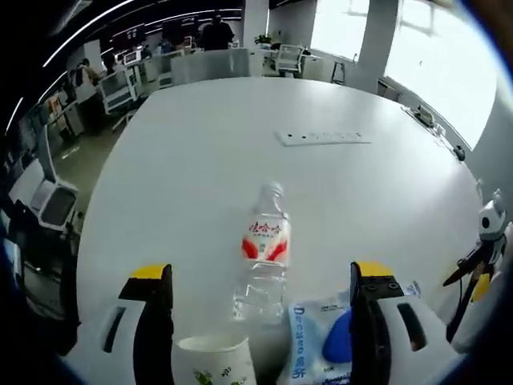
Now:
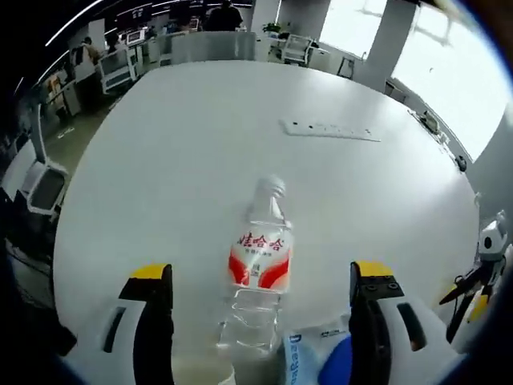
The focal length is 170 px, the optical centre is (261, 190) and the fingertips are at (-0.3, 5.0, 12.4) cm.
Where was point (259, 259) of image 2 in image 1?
[264, 240]
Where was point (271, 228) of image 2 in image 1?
[272, 218]
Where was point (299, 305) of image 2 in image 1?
[301, 285]
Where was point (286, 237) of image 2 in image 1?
[284, 225]
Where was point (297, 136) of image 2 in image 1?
[293, 147]
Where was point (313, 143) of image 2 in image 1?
[308, 152]
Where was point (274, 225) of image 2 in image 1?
[274, 216]
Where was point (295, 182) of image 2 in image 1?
[293, 188]
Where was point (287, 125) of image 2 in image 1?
[282, 137]
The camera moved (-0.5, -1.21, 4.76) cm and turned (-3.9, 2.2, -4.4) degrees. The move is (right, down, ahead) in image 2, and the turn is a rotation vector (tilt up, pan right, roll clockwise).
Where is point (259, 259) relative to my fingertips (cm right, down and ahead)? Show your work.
In image 1: (264, 240)
Lens distortion: too large to triangulate
Estimated depth ≈ 11.5 cm
Right of the camera ≈ -0.2 cm
Down from the camera ≈ 5.0 cm
Offset = (right, down, depth) − fingertips = (-0.2, 5.0, 11.5) − (-0.3, 5.0, 12.4) = (0.1, 0.0, -0.9) cm
Between the fingers? yes
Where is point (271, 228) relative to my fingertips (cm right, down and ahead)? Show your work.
In image 1: (272, 218)
Lens distortion: small
Without the rotation = (272, 218) rotated by (3.9, -2.2, 4.4) degrees = (264, 207)
Parallax in y = 207 − 228 = -21 px
Pixels from centre = 207 − 190 = 17 px
Depth = (focal length × move down − pixels from centre × move ahead) / parallax = (170 × (-1.21) − 17 × 4.76) / (-21) = (-205.7 − 80.92) / (-21) = -286.62 / (-21) = 13.6 cm
Right of the camera = (x − centre x) × depth / focal length = (271 − 261) × 13.6 / 170 = 0.8 cm
Down from the camera = (y − centre y) × depth / focal length = (228 − 190) × 13.6 / 170 = 3.0 cm
Offset = (right, down, depth) − fingertips = (0.8, 3.0, 13.6) − (-0.3, 5.0, 12.4) = (1.1, -2.0, 1.2) cm
Between the fingers? no
